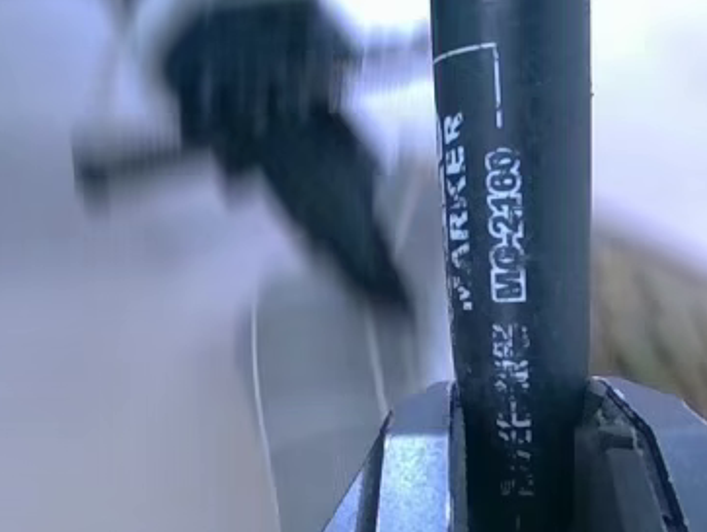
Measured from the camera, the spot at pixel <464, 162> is 0.086 m away.
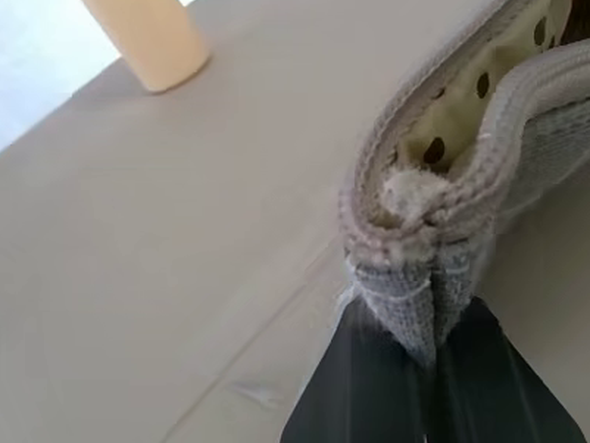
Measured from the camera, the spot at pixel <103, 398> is 0.224 m away.
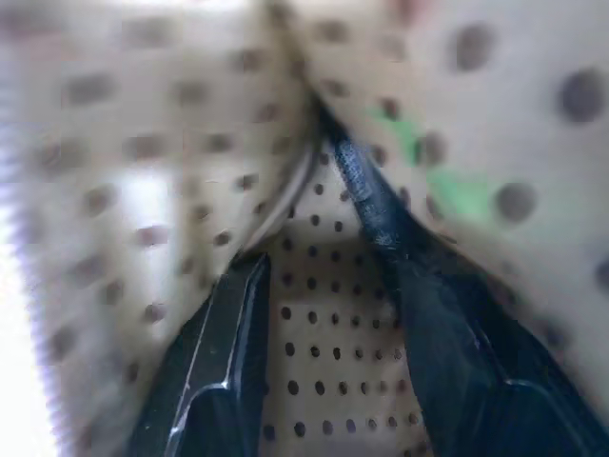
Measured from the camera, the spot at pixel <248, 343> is 0.067 m away.
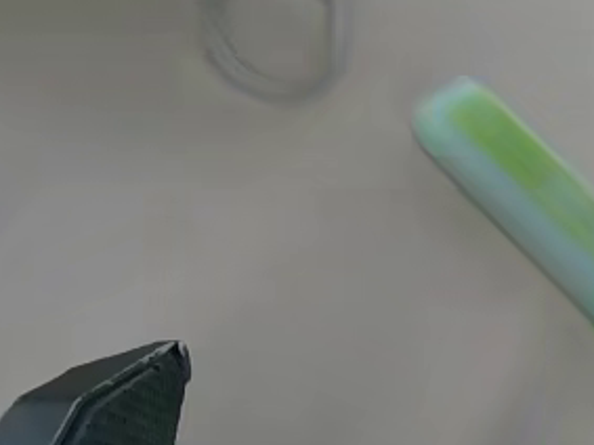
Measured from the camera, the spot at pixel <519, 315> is 0.202 m away.
